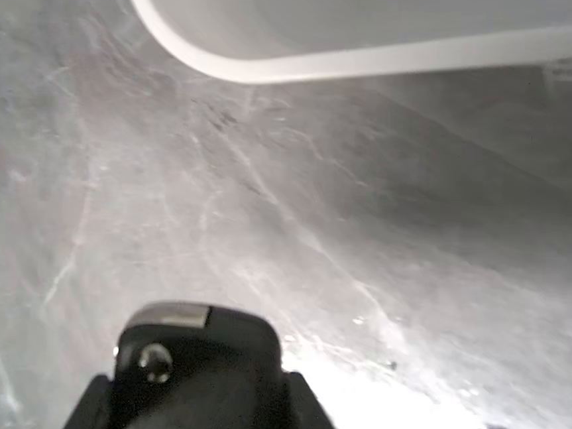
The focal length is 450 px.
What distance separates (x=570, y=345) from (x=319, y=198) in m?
0.08

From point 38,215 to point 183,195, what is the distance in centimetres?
9.6

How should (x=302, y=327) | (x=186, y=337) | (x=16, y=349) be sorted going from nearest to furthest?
1. (x=186, y=337)
2. (x=302, y=327)
3. (x=16, y=349)

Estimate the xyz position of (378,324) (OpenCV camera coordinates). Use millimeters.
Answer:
(30, 35, 181)

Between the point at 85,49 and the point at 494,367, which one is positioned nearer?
the point at 494,367

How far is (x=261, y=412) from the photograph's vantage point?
80mm

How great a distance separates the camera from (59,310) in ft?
0.75

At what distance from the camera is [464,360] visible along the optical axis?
0.17 m

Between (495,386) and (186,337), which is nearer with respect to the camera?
(186,337)

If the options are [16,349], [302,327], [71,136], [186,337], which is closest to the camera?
[186,337]

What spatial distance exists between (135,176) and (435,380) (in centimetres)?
14.0

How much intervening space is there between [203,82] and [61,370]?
164mm

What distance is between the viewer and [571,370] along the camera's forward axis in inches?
6.56

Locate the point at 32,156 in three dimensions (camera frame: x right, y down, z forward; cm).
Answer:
(-14.1, -2.9, 22.4)

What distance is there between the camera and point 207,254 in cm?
19.8

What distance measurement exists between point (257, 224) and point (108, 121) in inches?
3.51

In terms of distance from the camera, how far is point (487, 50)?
100 millimetres

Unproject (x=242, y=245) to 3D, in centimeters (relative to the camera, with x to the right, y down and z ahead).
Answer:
(-1.9, 1.1, 19.3)

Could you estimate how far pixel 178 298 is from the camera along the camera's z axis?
20.5cm

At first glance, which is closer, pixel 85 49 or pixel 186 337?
pixel 186 337

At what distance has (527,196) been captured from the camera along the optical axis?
16.3 cm

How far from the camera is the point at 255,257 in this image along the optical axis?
192 mm

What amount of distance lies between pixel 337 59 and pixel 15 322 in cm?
23.4
